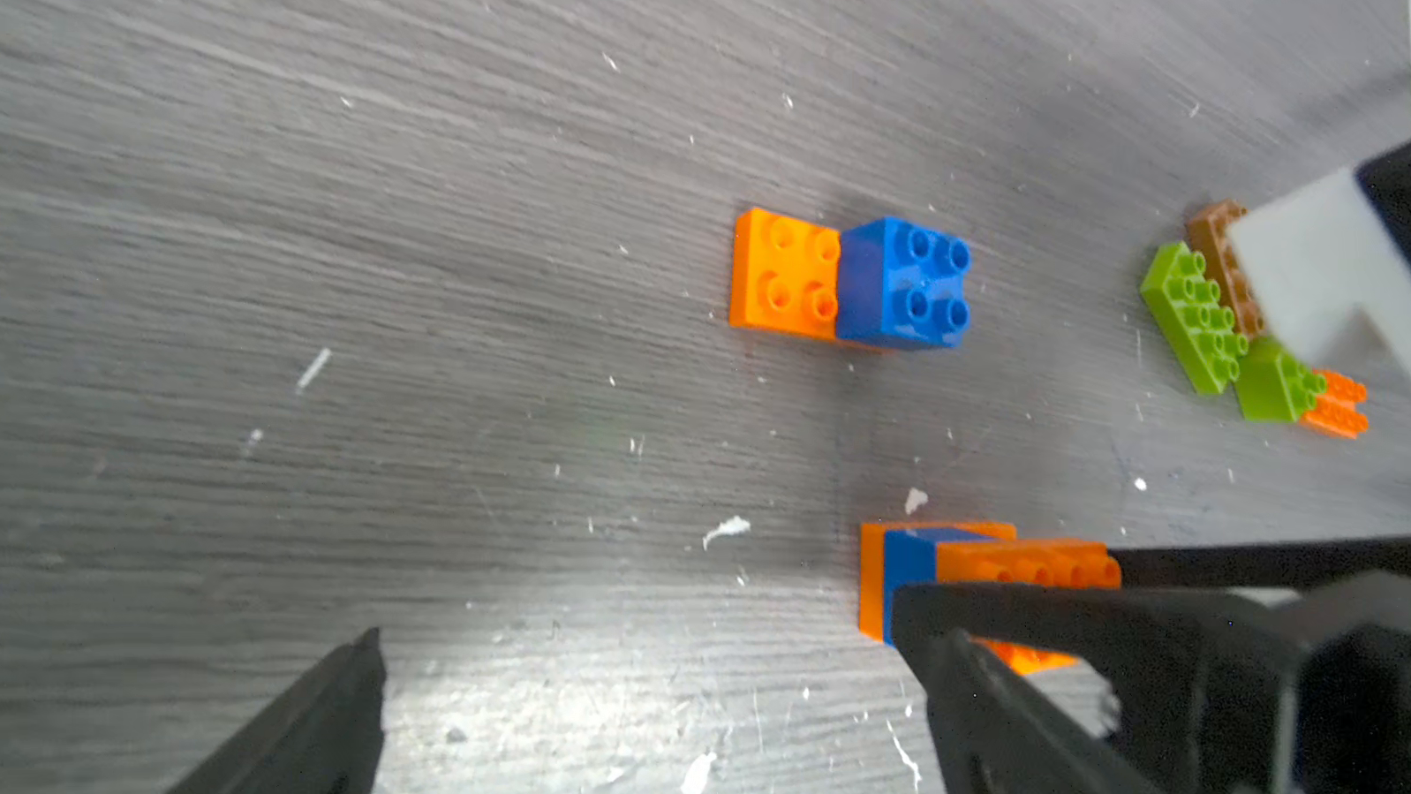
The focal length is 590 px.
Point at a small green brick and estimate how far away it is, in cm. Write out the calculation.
Position in the image: (1181, 296)
Endpoints: (1158, 250), (1230, 382)
Size in pixels = √((1230 − 1158)² + (382 − 250)²) = 150 px
Real size ≈ 6.7 cm
Distance from the camera = focal length × real size / size in pixels = 590 × 6.7 / 150 = 26.4 cm
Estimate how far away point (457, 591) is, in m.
0.139
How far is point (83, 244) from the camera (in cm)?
11.5
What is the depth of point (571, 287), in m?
0.157
